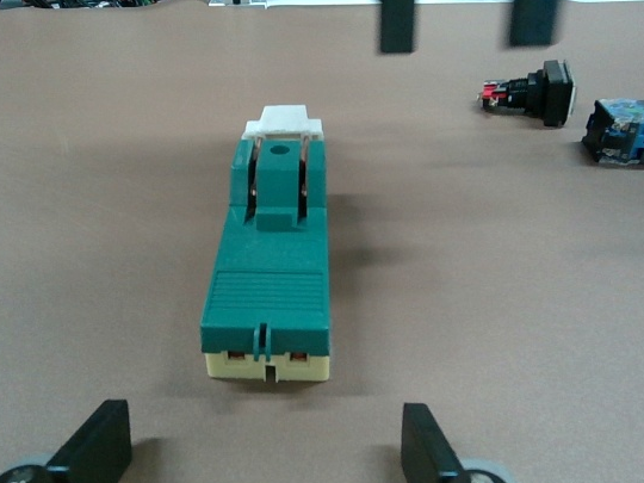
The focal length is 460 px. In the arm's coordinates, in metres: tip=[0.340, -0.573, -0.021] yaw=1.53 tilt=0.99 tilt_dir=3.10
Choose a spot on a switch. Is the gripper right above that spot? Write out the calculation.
Switch: pixel (268, 268)
Spot straight below the gripper: (264, 430)
Gap right in the image ≈ 0.002 m
Gap up in the image ≈ 0.042 m
Image right, in the arm's axes = (cos(yaw), sin(yaw)) = (cos(1.53), sin(1.53)) = (0.041, 0.999)
Image up, in the arm's axes = (-sin(yaw), cos(yaw)) = (-0.999, 0.041)
Move = gap right · image right + gap up · image up = 0.002 · (0.041, 0.999) + 0.042 · (-0.999, 0.041) = (-0.042, 0.004) m
Target = tip + move = (0.340, -0.573) + (-0.042, 0.004) = (0.298, -0.569) m
Length of the move = √((-0.042)² + 0.004²) = 0.042 m
Lined up (within 0.02 m)? 0.042 ≥ 0.02, so no
